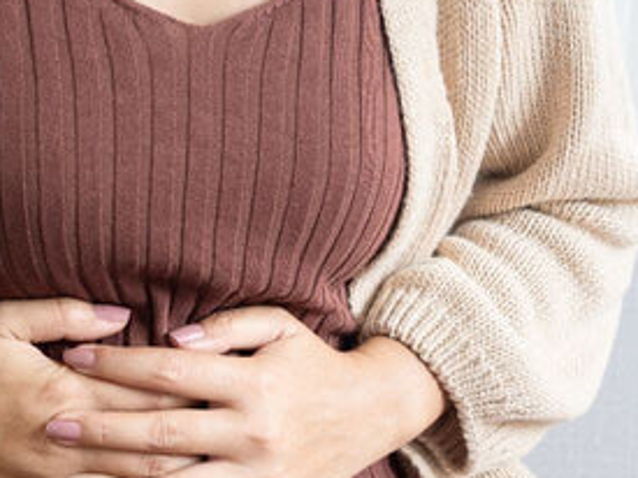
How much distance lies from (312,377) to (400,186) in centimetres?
14

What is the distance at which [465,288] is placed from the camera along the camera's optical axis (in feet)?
3.43

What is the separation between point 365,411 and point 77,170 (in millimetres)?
218

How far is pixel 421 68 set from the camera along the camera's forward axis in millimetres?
1045

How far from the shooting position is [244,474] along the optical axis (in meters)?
0.93

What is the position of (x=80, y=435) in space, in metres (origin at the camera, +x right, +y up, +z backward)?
(-0.13, -0.10, -0.90)

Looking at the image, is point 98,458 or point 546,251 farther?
point 546,251

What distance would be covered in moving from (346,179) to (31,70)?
189 millimetres

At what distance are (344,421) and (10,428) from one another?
0.19 m

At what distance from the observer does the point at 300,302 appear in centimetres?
100

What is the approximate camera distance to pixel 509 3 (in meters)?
1.09

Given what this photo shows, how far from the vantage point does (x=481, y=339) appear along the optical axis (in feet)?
3.39

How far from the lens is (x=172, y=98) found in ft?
3.06

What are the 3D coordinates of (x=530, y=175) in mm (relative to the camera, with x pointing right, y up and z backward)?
(141, 42, -1120)

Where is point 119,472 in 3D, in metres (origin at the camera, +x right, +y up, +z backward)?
(-0.11, -0.12, -0.91)

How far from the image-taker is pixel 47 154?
91 cm

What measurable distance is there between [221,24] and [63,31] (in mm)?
89

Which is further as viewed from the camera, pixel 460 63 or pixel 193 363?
pixel 460 63

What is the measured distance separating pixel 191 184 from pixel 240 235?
4cm

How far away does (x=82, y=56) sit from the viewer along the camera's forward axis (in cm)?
93
